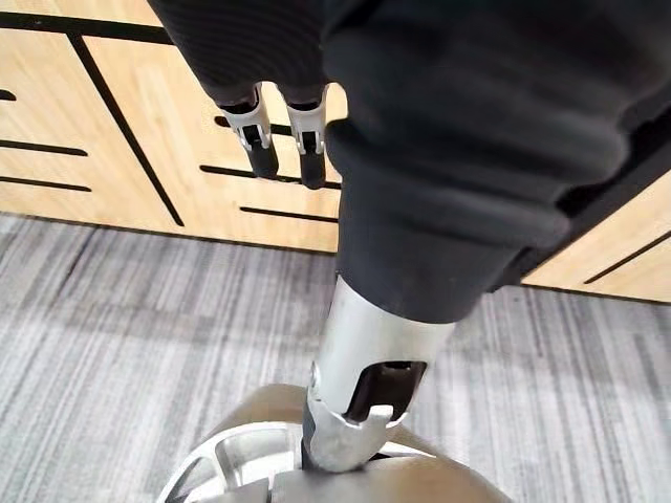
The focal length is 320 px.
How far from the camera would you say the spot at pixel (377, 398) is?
99 millimeters, roughly.
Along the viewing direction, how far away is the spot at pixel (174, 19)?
Depth: 66 millimeters.
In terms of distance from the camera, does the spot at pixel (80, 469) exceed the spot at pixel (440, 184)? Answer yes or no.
yes
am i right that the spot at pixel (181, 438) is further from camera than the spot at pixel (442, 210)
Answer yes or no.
yes
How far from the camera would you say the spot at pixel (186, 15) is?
The camera is 65 millimeters from the spot at pixel (186, 15).
